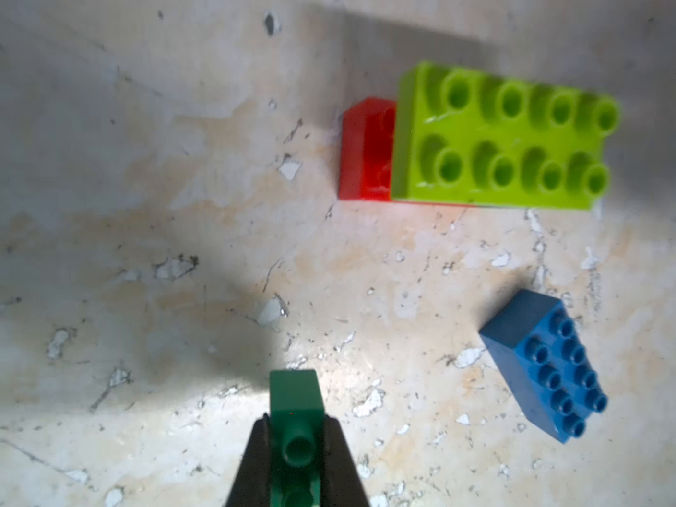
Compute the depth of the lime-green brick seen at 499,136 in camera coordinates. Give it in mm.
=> Approximately 90 millimetres.
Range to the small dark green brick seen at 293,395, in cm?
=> Close to 9.4 centimetres.
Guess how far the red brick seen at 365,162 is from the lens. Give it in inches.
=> Somewhere near 4.3 inches.
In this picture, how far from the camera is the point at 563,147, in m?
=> The camera is 0.098 metres from the point at 563,147.
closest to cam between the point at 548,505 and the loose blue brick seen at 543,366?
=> Going with the loose blue brick seen at 543,366.
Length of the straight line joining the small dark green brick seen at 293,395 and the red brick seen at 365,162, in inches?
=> Straight line: 2.8 inches.
